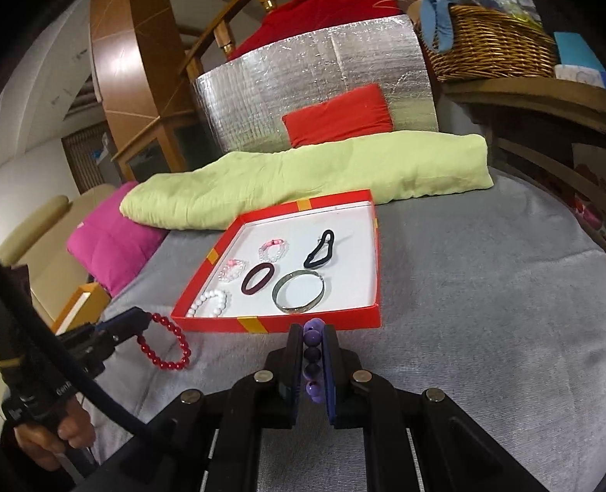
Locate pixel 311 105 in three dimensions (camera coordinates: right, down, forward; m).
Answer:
(0.032, -0.590, 0.865)

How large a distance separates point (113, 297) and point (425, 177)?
0.742 metres

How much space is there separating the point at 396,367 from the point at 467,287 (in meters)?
0.118

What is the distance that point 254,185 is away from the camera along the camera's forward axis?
0.458 metres

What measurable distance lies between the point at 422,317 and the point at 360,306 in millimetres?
63

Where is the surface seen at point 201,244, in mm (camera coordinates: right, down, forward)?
(-228, -6, 502)

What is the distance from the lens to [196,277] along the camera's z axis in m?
0.342

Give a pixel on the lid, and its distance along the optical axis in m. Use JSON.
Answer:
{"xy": [274, 325], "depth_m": 0.225}

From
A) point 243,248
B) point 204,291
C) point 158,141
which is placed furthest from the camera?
point 158,141

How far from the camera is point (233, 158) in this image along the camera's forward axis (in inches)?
29.84

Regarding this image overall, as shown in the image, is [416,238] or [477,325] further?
[416,238]

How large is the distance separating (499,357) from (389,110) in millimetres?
932

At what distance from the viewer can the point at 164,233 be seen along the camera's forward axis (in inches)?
23.59

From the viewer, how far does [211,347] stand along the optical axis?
0.243 meters

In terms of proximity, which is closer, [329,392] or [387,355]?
[329,392]

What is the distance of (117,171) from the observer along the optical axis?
3.155 ft

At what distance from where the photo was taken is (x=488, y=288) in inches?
7.46

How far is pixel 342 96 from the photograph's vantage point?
2.579 feet

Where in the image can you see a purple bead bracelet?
[314,356]
